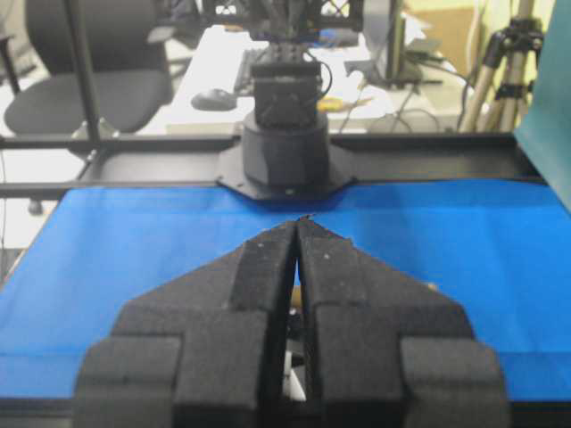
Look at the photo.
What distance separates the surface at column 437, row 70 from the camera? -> 208.6 cm.
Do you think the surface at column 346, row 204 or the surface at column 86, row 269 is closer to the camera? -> The surface at column 86, row 269.
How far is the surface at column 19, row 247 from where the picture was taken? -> 72.7 cm.
